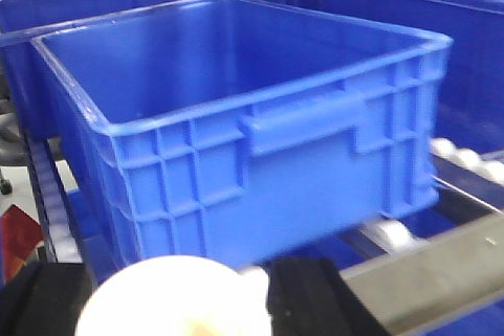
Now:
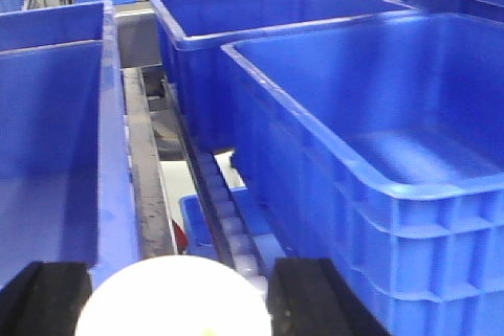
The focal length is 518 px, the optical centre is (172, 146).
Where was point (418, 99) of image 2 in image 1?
[220, 74]
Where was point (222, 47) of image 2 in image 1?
[31, 40]
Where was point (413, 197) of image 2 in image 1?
[123, 133]
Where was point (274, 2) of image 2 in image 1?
[107, 0]
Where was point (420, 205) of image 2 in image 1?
[135, 140]
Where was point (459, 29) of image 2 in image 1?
[239, 10]
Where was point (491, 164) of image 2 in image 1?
hidden
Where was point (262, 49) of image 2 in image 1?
[68, 39]
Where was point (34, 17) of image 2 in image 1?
out of view
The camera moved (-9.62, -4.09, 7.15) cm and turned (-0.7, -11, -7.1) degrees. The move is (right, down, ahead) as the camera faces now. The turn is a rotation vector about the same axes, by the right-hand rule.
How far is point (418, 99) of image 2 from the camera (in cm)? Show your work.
Same point in image 1: (220, 74)
Lens distortion: small
With the camera's turn undone = (220, 74) rotated by (0.7, 11, 7.1) degrees = (333, 78)
Shift in x = 333 - 418 = -85 px
Pixels from centre = 333 - 172 = 161 px
Depth = (focal length * move right - pixels from centre * move ahead) / shift = (518 * (-9.62) - 161 * 7.15) / (-85) = (-4983.16 - 1151.15) / (-85) = -6134.31 / (-85) = 72.2 cm
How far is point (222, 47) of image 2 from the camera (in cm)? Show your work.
Same point in image 1: (31, 40)
Lens distortion: small
With the camera's turn undone = (31, 40) rotated by (0.7, 11, 7.1) degrees = (147, 27)
Shift in x = 147 - 222 = -75 px
Pixels from centre = 147 - 172 = -25 px
Depth = (focal length * move right - pixels from centre * move ahead) / shift = (518 * (-9.62) - (-25) * 7.15) / (-75) = (-4983.16 - (-178.75)) / (-75) = -4804.41 / (-75) = 64.1 cm
